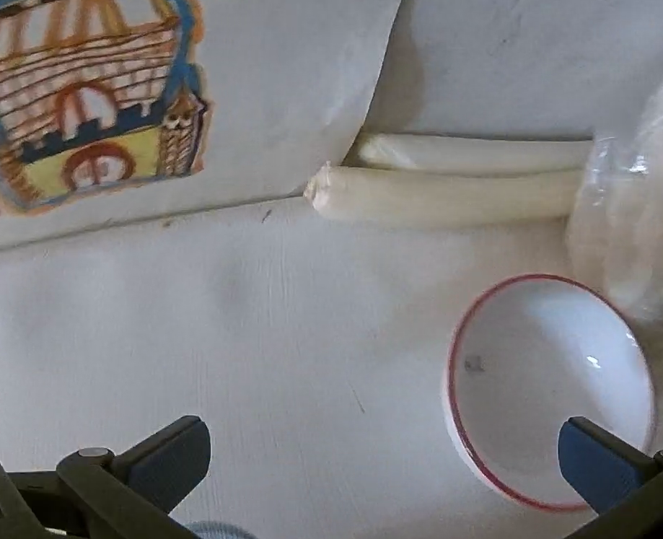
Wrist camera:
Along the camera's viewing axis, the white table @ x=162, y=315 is eight inches out.
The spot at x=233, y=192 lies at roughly nine inches from the camera.
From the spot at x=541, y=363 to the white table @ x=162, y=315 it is six inches.
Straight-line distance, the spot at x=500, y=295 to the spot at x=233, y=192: four inches.
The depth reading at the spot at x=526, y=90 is eight inches.
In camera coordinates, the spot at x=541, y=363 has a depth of eight inches.
